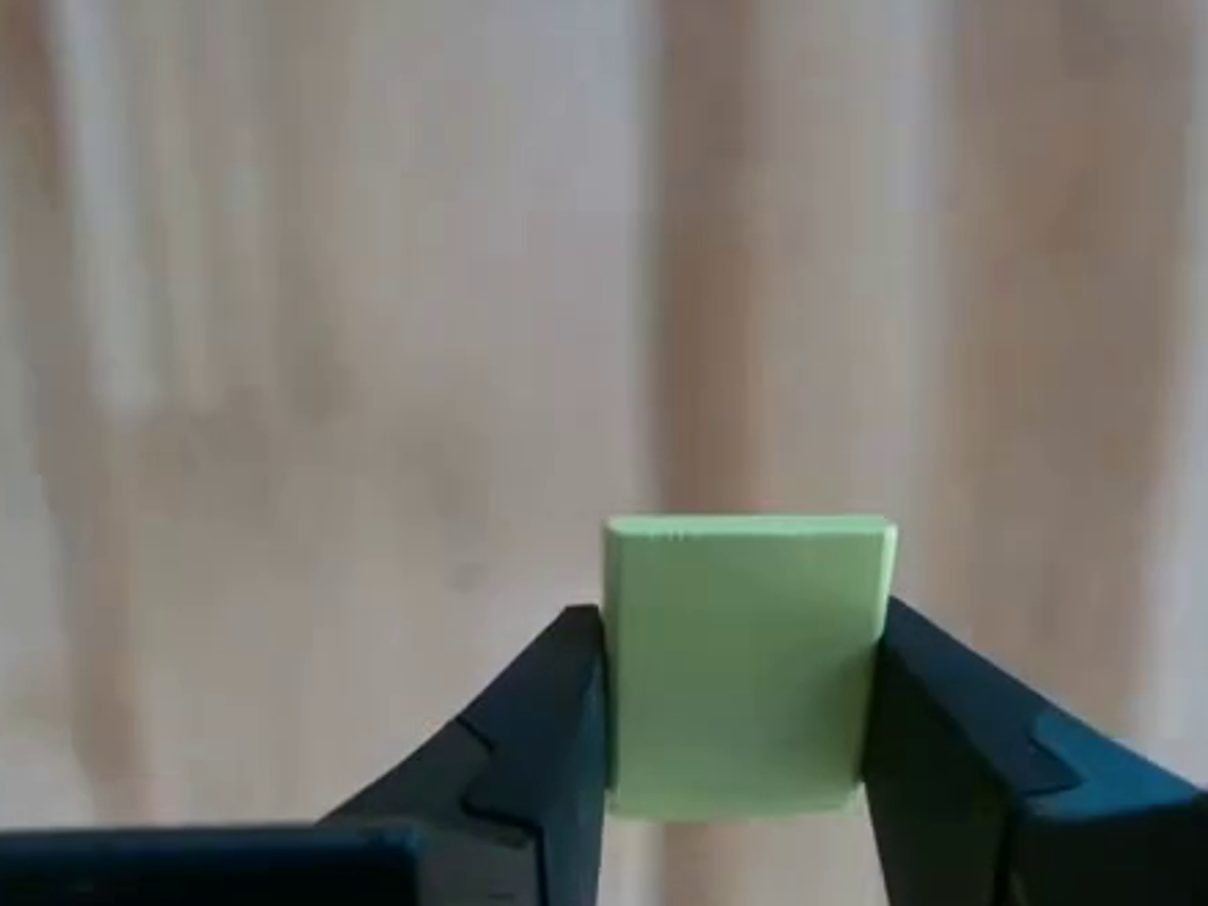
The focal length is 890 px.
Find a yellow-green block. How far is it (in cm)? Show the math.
Pixel: (745, 599)
Edge pixels: (749, 517), (749, 816)
Size in pixels = 816 - 517 = 299 px
Real size: about 3.3 cm
Depth = focal length * real size / size in pixels = 890 * 3.3 / 299 = 9.8 cm
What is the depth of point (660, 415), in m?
0.141
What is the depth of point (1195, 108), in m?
0.133
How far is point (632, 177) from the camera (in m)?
0.134
